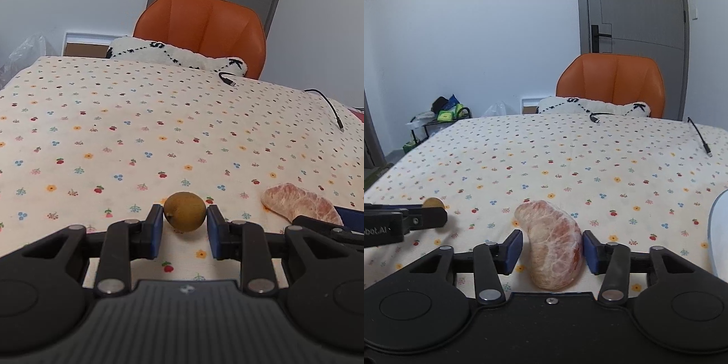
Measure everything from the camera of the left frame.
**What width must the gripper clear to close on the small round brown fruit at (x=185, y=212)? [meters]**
It measures about 0.026 m.

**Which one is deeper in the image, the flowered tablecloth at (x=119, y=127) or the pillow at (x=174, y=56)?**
That would be the pillow.

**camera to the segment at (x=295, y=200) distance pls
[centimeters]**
Its depth is about 20.8 cm.

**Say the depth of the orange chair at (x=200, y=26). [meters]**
0.889 m, roughly.

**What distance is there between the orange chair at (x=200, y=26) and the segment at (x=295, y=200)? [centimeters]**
I get 85.3 cm.

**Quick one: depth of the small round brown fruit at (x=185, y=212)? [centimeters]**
It's about 15.1 cm away.

